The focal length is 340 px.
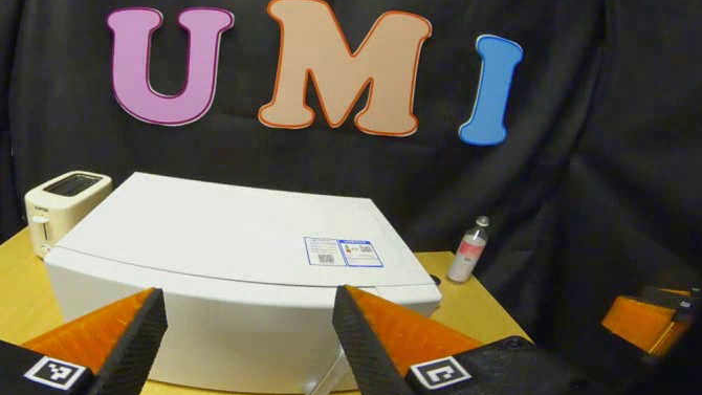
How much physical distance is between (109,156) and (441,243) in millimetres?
846

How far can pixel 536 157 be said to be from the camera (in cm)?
75.7

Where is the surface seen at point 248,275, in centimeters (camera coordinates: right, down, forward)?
(-8.7, 8.1, 28.4)

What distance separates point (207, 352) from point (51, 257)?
18.2cm

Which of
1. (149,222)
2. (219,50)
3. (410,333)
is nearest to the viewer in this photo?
(410,333)

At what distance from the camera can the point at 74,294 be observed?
214 millimetres

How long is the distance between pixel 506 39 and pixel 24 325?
1126 mm

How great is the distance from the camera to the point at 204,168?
0.677 metres

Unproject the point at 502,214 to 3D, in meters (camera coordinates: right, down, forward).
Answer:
(0.397, 0.062, 0.808)

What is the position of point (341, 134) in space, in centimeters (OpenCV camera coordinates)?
(-1.8, -14.5, 67.7)

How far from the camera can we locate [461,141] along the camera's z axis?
0.734 meters

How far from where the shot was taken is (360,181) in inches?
28.55

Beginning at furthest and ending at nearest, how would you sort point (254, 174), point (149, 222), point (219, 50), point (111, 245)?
point (254, 174) > point (219, 50) > point (149, 222) > point (111, 245)

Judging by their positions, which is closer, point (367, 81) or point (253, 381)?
point (253, 381)

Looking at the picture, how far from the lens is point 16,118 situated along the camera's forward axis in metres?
0.502

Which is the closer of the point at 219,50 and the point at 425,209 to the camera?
the point at 219,50

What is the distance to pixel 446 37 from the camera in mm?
638

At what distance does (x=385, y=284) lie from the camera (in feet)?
1.051

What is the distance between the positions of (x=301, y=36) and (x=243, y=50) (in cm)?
12.3

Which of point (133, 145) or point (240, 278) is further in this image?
point (133, 145)

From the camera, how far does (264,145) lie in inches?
26.30

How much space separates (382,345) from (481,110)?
27.90 inches

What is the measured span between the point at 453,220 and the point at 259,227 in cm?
55.5
